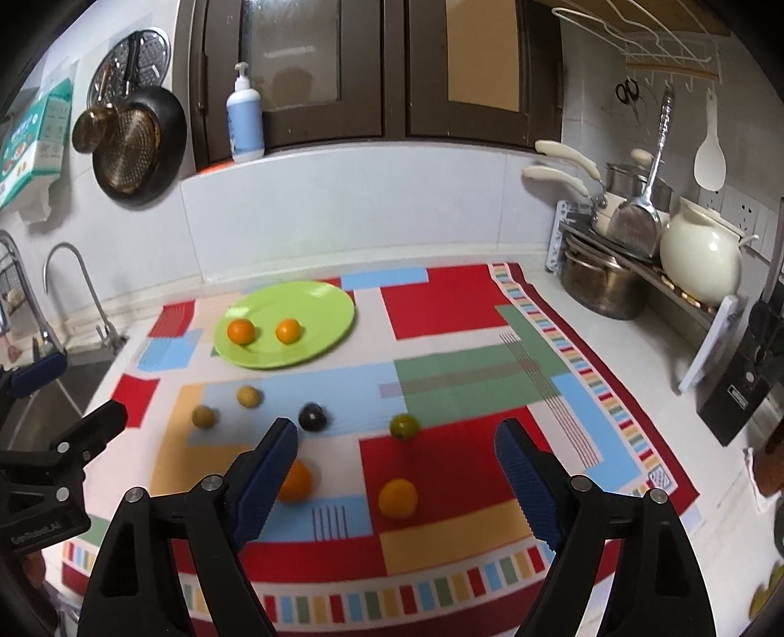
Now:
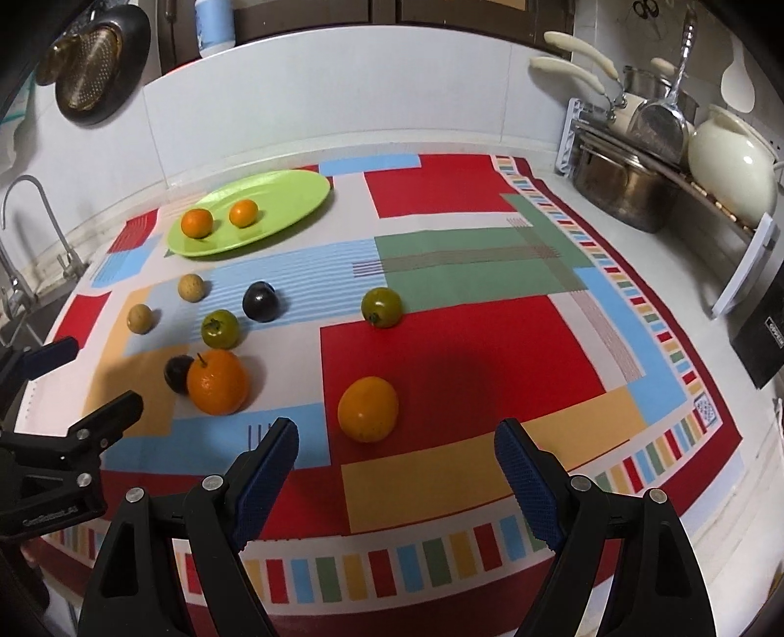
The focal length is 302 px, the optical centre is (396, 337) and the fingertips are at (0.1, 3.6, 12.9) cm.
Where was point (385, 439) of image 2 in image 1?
[410, 517]
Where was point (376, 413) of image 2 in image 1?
[403, 500]
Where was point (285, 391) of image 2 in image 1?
[337, 486]
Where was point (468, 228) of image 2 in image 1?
[468, 348]
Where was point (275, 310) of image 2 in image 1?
[323, 425]
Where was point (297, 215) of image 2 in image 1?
[331, 339]
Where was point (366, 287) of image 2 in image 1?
[390, 407]
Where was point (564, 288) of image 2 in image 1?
[541, 397]
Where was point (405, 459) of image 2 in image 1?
[423, 528]
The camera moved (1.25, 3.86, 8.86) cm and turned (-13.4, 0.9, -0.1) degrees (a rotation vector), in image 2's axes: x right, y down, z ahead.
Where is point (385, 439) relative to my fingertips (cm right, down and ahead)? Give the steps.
In image 1: (410, 517)
Lens distortion: too large to triangulate
Depth: about 15.8 cm
Right of the camera: about -0.6 cm
Down from the camera: about 5.6 cm
Offset = (right, down, depth) - fingertips = (-0.6, 5.6, 15.8) - (0.1, 3.6, 12.9) = (-0.7, 2.0, 2.9) cm
Between the fingers? no
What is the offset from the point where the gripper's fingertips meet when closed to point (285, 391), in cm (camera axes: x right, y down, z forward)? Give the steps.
In image 1: (337, 486)
Lens distortion: large, but it mostly cancels out here
With the camera's turn undone = (337, 486) rotated by (13.4, -0.9, 0.1) degrees = (337, 406)
Shift in x = 337 - 285 = 52 px
Pixels from centre = 337 - 396 = -59 px
Depth = (focal length * move right - pixels from centre * move ahead) / shift = (302 * 1.25 - (-59) * 8.86) / 52 = (377.5 - (-522.74)) / 52 = 900.24 / 52 = 17.3 cm
Right of the camera: about -6.8 cm
Down from the camera: about 3.3 cm
Offset = (right, down, depth) - fingertips = (-6.8, 3.3, 17.3) - (0.1, 3.6, 12.9) = (-6.9, -0.3, 4.4) cm
Between the fingers? no
